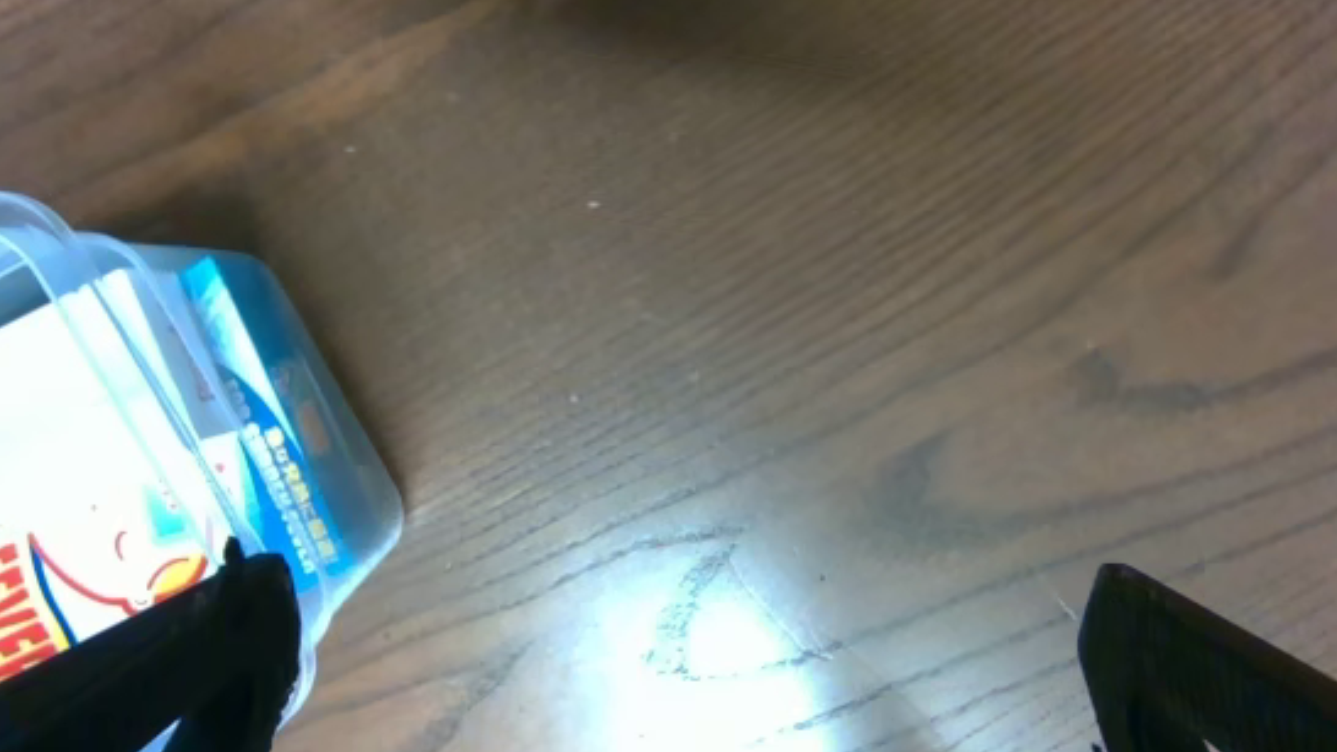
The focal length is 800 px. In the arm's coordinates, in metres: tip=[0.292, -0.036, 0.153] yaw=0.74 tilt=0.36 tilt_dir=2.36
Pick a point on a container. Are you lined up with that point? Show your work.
Container: at (153, 434)
Going straight down, the gripper lands at: (701, 409)
Error right in the image ≈ -0.144 m
Error up in the image ≈ 0.001 m
Image right, in the arm's axes = (cos(yaw), sin(yaw)) = (cos(0.74), sin(0.74)) = (0.738, 0.674)
Image up, in the arm's axes = (-sin(yaw), cos(yaw)) = (-0.674, 0.738)
Move = error right × image right + error up × image up = -0.144 × (0.738, 0.674) + 0.001 × (-0.674, 0.738) = (-0.107, -0.096) m
New position = tip + move = (0.292, -0.036) + (-0.107, -0.096) = (0.185, -0.132) m
Length of the move = √((-0.107)² + (-0.096)²) = 0.144 m
Lined up (within 0.02 m)? 0.144 ≥ 0.02, so no
